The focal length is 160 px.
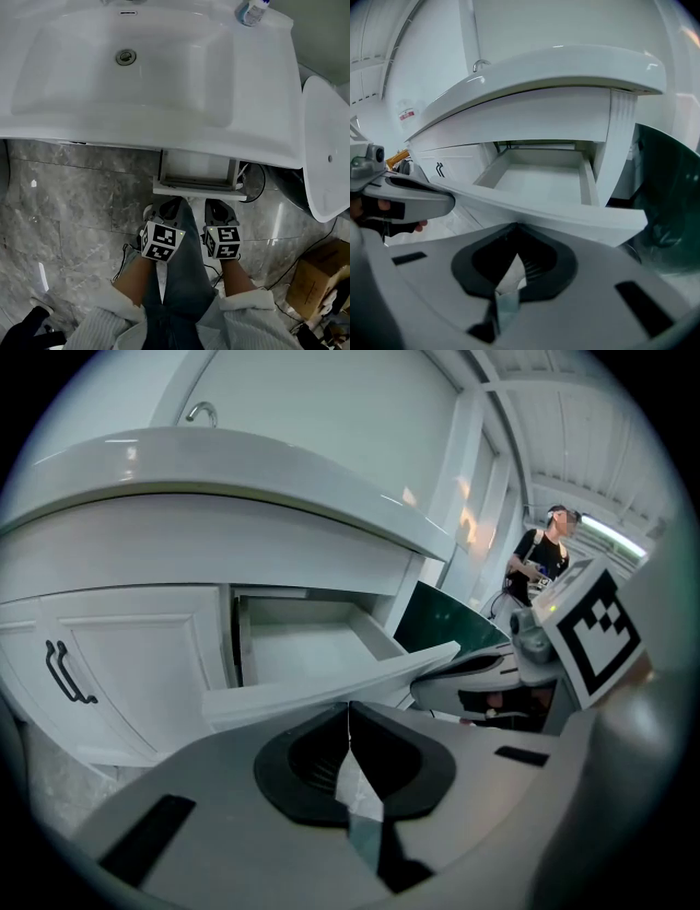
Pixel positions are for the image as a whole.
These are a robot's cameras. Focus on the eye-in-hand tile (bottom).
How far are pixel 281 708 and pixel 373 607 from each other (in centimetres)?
30.4

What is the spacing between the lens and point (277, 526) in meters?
0.148

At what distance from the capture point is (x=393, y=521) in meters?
0.176

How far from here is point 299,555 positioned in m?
0.181

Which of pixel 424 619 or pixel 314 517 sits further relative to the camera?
pixel 424 619

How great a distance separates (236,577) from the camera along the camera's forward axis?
6.13 inches

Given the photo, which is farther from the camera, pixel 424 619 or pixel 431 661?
pixel 424 619

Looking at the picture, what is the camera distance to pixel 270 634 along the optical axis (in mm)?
283

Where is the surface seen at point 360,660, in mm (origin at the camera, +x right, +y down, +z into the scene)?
(24, 62, 308)

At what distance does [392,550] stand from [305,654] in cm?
22.5

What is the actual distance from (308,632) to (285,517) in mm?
219

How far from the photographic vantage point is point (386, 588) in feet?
0.954

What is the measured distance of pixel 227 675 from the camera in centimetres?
21.6

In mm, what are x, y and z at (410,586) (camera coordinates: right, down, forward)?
(128, -83, 318)

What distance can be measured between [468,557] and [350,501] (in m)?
2.162

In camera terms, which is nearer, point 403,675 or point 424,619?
point 403,675

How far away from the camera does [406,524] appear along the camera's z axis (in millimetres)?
188
